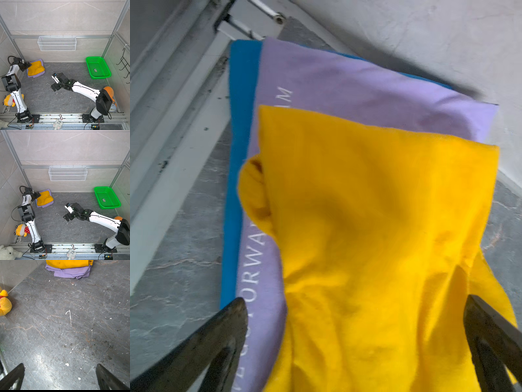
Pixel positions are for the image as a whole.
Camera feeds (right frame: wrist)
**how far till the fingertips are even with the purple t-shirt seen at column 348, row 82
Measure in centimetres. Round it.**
The remaining forward travel before the fingers are even with the purple t-shirt seen at column 348, row 82 is 11 centimetres.

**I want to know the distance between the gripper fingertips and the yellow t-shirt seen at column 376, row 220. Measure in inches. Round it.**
The yellow t-shirt seen at column 376, row 220 lies roughly 2 inches from the fingertips.

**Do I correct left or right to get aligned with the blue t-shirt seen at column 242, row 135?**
The blue t-shirt seen at column 242, row 135 is positioned to the gripper's left.

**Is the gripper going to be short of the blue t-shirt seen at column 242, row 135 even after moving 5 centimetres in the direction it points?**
yes

